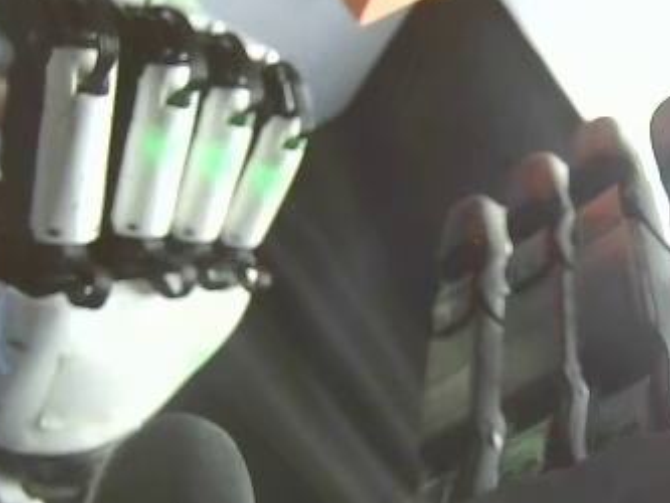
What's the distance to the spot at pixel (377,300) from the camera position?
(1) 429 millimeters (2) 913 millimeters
2

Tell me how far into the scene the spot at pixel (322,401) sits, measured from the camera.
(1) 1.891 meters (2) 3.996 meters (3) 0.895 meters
3

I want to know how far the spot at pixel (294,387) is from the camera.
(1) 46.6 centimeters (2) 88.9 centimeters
2

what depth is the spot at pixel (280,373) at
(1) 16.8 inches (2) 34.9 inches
2

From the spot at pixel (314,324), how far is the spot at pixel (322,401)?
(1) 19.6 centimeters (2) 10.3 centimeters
2

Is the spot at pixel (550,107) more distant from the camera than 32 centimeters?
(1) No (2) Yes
2

